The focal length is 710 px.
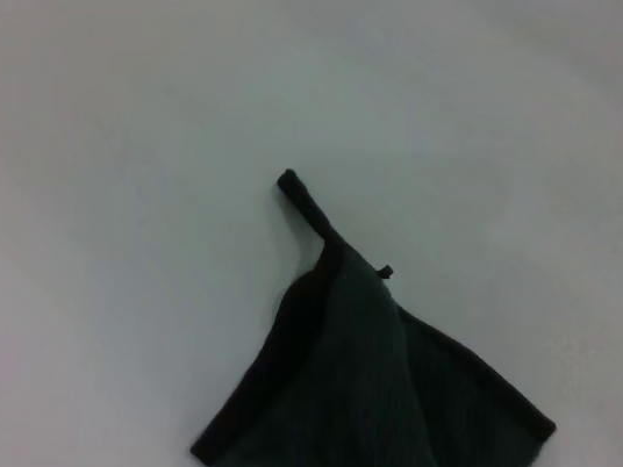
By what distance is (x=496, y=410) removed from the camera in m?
0.27

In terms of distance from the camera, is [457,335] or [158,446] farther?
[457,335]

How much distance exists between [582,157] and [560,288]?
8.1 centimetres

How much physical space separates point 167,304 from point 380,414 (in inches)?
3.58

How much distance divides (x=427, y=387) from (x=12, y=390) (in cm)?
15.0

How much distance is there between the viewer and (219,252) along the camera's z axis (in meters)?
0.29

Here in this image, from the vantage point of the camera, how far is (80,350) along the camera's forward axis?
25.8cm

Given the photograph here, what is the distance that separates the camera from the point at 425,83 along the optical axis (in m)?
0.37

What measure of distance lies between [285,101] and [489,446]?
181 millimetres

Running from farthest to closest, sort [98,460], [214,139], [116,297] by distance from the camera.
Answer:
[214,139] → [116,297] → [98,460]

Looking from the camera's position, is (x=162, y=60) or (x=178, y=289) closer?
(x=178, y=289)

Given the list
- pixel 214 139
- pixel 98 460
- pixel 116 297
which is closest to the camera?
pixel 98 460

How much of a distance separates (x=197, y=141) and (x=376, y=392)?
0.462 ft

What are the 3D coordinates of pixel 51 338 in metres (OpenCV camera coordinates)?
(-0.096, 0.039, 0.258)

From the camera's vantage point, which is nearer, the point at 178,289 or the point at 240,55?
the point at 178,289

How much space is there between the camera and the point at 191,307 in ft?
0.90

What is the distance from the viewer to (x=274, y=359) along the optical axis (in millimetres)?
265

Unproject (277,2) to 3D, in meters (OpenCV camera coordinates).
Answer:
(-0.018, -0.123, 0.381)

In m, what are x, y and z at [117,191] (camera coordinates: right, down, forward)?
(-0.082, -0.018, 0.298)

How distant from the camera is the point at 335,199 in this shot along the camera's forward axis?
12.50 inches

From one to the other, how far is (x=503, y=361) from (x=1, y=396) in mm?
190

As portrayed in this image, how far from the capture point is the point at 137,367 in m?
0.26

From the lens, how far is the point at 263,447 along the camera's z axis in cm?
24.7
